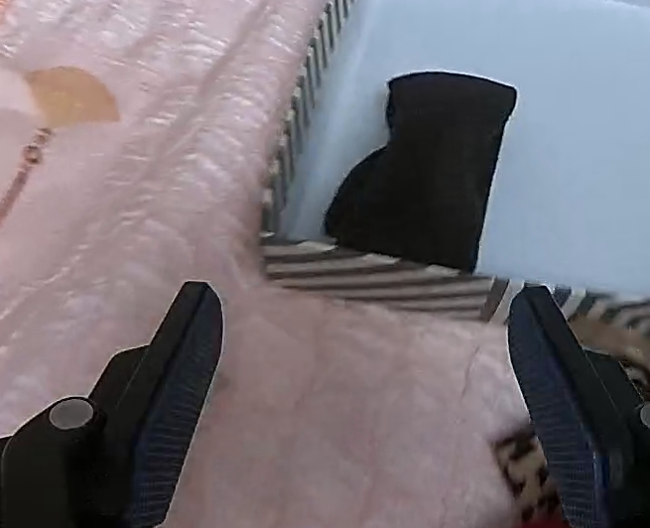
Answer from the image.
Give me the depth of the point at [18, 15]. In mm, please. 318 mm
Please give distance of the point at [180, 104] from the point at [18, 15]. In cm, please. 14.3 cm
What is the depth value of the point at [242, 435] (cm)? 19.5 cm
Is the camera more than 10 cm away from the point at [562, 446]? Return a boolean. false
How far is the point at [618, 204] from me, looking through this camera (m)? 0.238 m
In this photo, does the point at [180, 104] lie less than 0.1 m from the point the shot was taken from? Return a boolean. false
